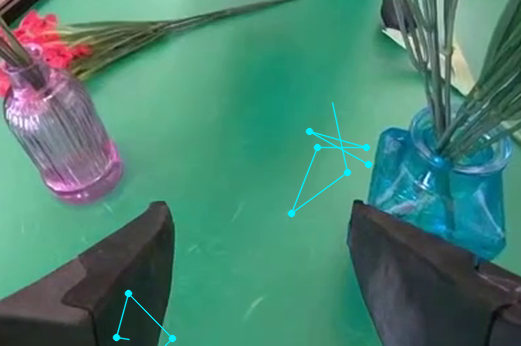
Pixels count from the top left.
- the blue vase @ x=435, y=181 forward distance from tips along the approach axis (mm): 94
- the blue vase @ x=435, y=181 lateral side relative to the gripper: right
